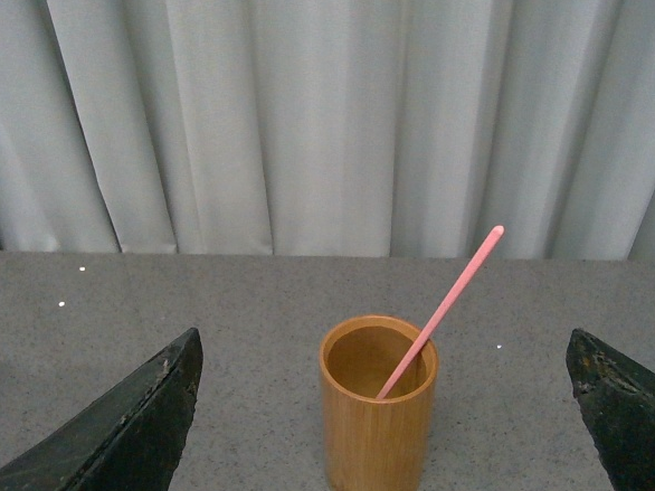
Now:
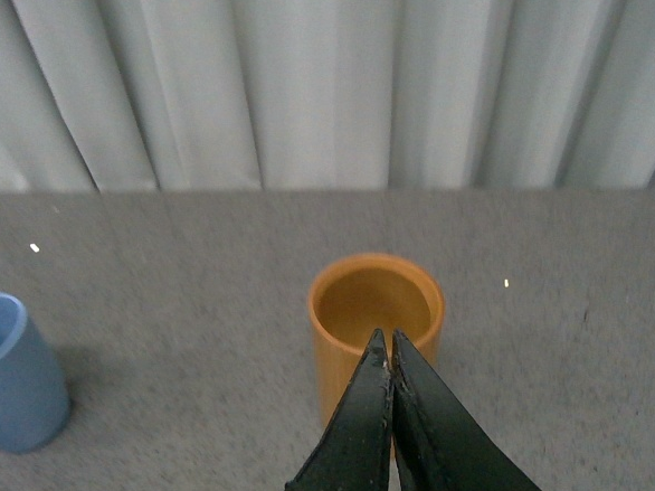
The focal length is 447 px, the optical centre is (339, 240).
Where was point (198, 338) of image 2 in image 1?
[211, 391]
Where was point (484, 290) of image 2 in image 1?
[478, 352]
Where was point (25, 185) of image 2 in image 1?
[55, 244]
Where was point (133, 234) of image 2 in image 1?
[153, 292]
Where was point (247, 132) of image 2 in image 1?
[262, 202]
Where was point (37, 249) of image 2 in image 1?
[63, 304]
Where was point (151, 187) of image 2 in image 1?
[171, 250]
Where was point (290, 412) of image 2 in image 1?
[296, 463]
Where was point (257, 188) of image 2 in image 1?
[268, 253]
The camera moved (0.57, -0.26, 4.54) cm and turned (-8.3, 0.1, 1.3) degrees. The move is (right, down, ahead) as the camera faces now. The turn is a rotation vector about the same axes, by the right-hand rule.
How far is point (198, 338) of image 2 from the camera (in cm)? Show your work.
Same point in image 1: (211, 391)
Lens distortion: small
With the camera's turn undone = (211, 391) rotated by (8.3, -0.1, -1.3) degrees = (218, 325)
Parallax in x = 218 - 198 = 20 px
Pixels from centre = 218 - 339 = -121 px
Depth = (focal length * move right - pixels from centre * move ahead) / parallax = (447 * 0.57 - (-121) * 4.54) / 20 = (254.79 - (-549.34)) / 20 = 804.13 / 20 = 40.2 cm
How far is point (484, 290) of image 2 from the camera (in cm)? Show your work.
Same point in image 1: (478, 352)
Lens distortion: small
With the camera's turn undone = (478, 352) rotated by (8.3, -0.1, -1.3) degrees = (475, 282)
Parallax in x = 475 - 484 = -9 px, too small to triangulate
Estimated depth: about 45.0 cm
